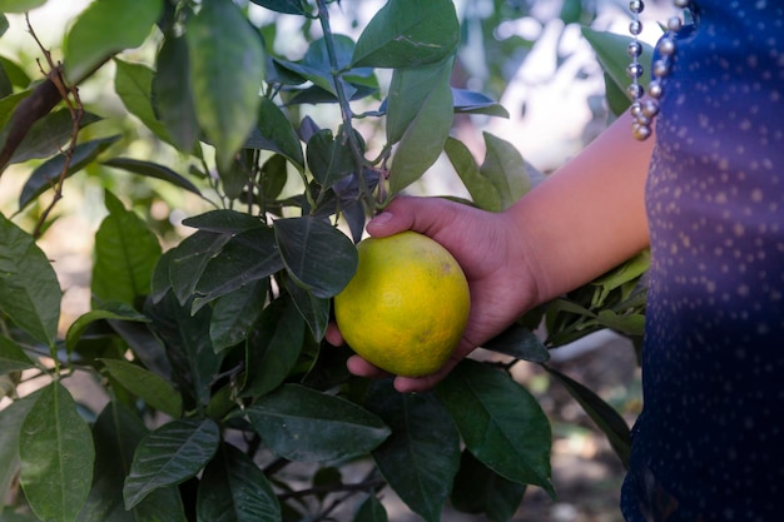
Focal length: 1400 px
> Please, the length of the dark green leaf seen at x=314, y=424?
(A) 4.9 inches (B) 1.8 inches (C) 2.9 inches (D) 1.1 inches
C
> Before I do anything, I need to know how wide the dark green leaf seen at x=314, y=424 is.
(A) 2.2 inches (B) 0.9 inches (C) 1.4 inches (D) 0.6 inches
C
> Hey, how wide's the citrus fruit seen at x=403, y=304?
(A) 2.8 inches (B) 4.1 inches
A
